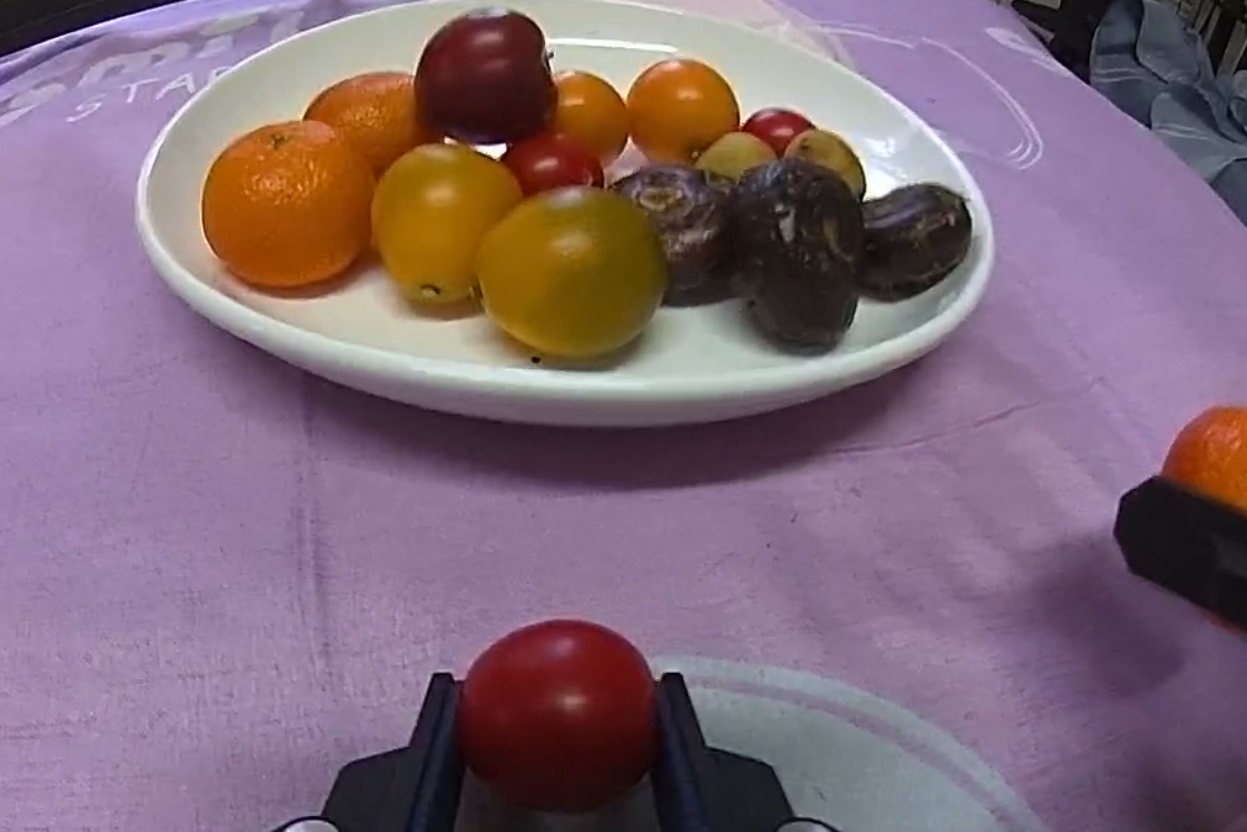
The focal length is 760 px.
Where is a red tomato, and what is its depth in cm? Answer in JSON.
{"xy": [554, 710], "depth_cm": 10.3}
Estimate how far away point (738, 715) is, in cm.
13.5
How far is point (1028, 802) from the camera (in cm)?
12.4
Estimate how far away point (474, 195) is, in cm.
16.3
